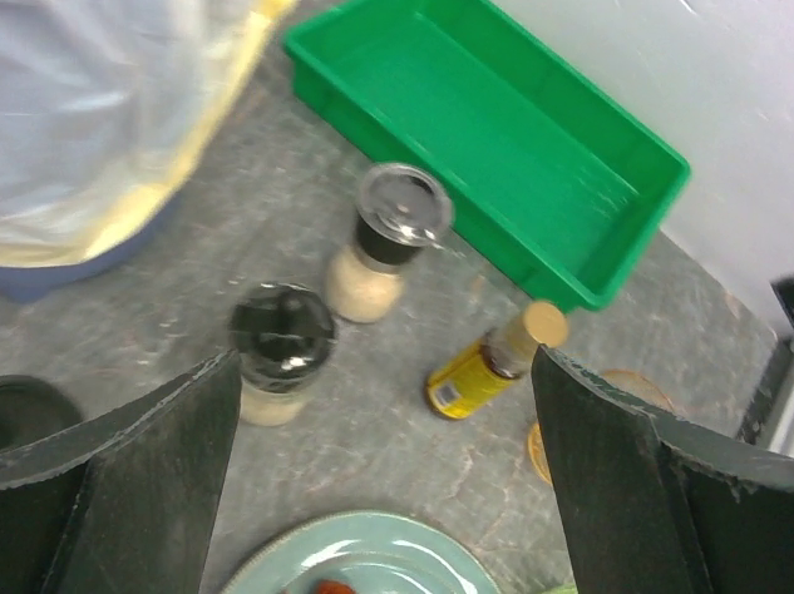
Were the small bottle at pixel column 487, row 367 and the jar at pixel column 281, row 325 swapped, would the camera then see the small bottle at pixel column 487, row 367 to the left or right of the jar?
left

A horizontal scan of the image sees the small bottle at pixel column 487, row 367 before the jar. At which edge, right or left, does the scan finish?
left

